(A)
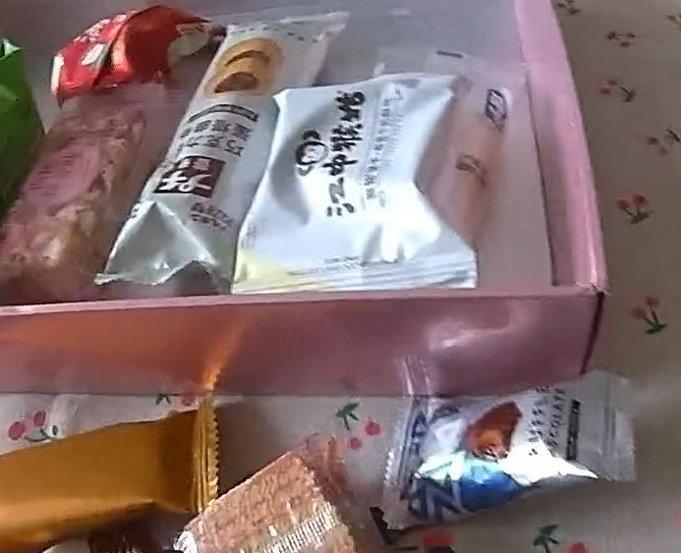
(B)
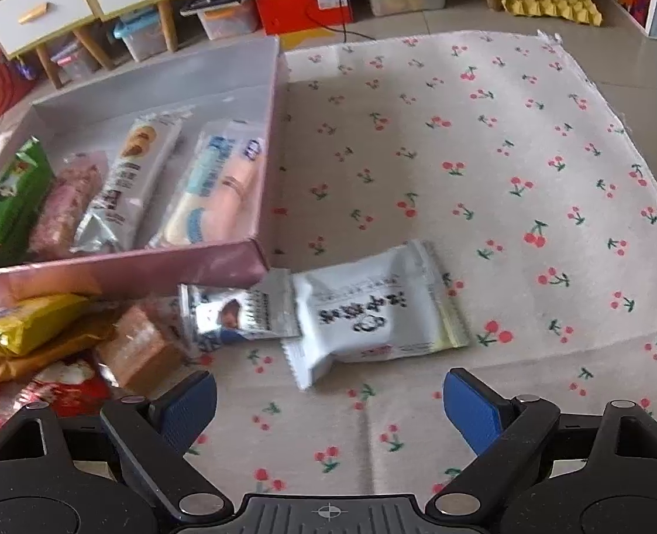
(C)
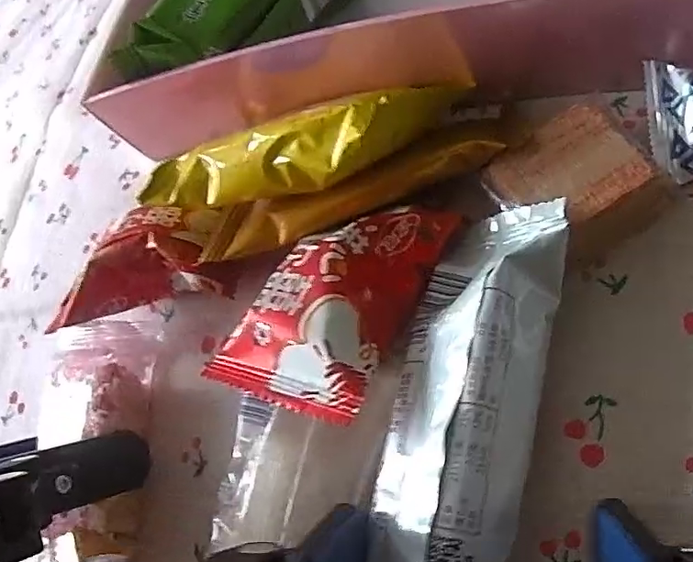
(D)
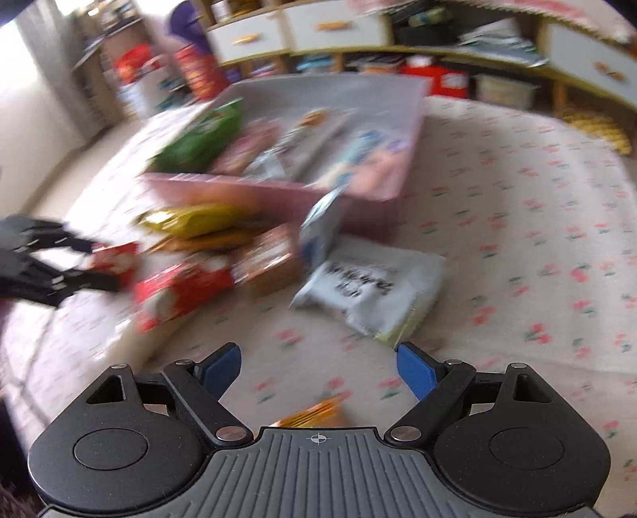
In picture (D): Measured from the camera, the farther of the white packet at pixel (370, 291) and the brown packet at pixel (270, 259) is the brown packet.
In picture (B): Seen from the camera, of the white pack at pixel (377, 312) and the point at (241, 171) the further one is the point at (241, 171).
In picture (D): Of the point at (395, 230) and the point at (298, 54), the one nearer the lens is the point at (395, 230).
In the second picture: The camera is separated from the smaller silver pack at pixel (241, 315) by 21cm.
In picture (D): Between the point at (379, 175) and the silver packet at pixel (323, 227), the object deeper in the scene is the point at (379, 175).
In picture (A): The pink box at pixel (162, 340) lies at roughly 18cm from the camera.
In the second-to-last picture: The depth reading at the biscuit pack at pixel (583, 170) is 17cm.
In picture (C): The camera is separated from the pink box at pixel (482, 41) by 19cm.
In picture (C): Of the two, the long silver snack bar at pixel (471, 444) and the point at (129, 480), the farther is the point at (129, 480).
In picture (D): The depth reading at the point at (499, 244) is 18cm.
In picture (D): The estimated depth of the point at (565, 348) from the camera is 13cm.
